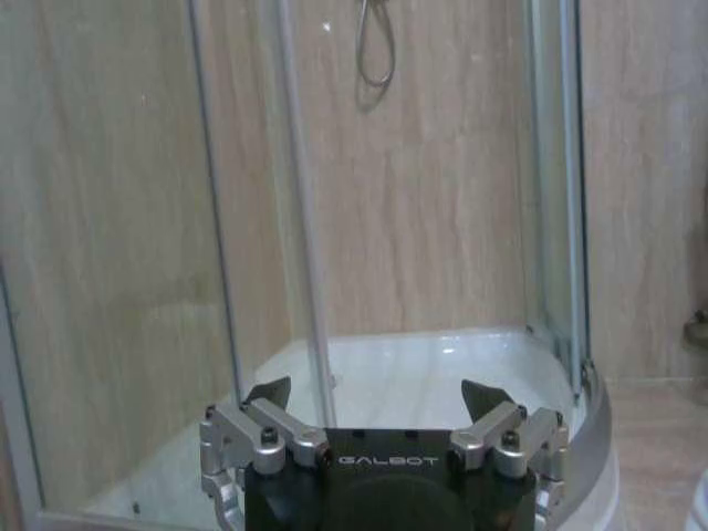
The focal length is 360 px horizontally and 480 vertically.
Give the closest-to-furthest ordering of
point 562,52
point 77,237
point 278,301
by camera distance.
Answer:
point 77,237 < point 562,52 < point 278,301

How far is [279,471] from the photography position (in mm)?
137

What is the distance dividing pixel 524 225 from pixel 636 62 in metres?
0.425

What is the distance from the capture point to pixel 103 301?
0.500m

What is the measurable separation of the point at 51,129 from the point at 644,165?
130.5 cm

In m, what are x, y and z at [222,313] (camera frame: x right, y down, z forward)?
(-0.161, 0.038, 0.429)

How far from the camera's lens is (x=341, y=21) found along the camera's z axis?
116.4 centimetres

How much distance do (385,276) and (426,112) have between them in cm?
41.0

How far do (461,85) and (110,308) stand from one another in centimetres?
99.9

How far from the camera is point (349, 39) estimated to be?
1.163 metres

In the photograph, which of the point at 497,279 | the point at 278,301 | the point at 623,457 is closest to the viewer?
the point at 623,457

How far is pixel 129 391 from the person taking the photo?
51.0 cm

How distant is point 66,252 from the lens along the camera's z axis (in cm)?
50.1

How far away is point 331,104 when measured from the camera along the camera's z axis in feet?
3.927

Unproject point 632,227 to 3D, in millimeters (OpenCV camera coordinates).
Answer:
(770, -93, 1008)

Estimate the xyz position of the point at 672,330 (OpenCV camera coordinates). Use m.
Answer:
(0.877, 0.123, 1.003)

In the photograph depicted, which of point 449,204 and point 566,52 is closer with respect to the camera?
point 566,52

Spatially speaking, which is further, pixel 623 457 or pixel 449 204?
pixel 449 204

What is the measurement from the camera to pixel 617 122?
99.4cm

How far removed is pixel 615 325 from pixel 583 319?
45.2 cm

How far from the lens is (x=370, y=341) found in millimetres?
1213

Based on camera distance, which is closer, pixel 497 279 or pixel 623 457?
pixel 623 457

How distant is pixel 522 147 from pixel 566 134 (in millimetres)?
417
